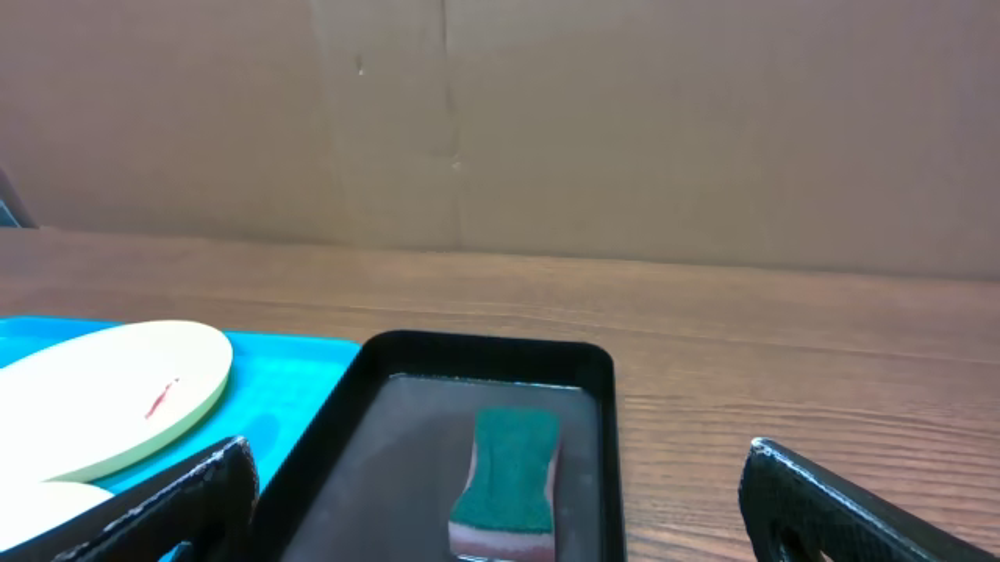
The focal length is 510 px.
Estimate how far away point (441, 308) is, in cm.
52.0
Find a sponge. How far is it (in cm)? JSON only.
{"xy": [502, 522], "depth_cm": 25.8}
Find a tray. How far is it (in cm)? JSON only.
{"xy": [363, 492], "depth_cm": 30.9}
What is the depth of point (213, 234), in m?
0.731
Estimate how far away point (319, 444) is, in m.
0.316
